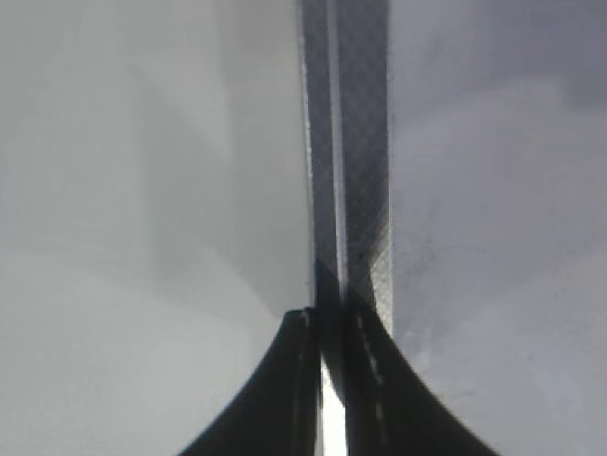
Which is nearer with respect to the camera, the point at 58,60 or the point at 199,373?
the point at 58,60

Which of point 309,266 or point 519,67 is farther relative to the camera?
point 309,266

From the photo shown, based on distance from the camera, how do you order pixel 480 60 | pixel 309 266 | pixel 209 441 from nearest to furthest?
1. pixel 209 441
2. pixel 480 60
3. pixel 309 266

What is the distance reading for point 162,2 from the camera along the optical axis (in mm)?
103

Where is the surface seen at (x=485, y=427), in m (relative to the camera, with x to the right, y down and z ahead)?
(0.042, 0.046, 0.133)

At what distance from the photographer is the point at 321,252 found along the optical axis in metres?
0.116

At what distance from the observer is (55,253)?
0.123 meters

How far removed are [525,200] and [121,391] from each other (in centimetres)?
9.9

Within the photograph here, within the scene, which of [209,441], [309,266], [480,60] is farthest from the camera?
[309,266]

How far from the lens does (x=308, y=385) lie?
0.293ft

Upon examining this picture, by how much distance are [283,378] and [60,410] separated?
0.074m

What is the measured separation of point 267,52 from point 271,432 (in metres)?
0.067

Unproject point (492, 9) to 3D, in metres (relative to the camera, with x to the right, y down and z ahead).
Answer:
(0.033, -0.038, 0.096)

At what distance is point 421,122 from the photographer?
10.4 cm

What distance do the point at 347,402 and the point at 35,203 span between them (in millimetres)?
74

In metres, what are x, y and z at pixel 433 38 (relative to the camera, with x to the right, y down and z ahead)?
(0.023, -0.033, 0.099)

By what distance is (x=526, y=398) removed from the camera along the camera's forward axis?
12.9 centimetres

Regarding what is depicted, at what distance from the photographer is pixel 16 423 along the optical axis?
13.9 cm

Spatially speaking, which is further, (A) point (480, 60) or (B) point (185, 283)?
(B) point (185, 283)

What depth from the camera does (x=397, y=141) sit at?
0.106 metres

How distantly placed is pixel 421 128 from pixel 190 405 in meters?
0.084

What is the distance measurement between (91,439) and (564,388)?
111mm

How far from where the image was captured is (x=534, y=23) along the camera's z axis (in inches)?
3.82
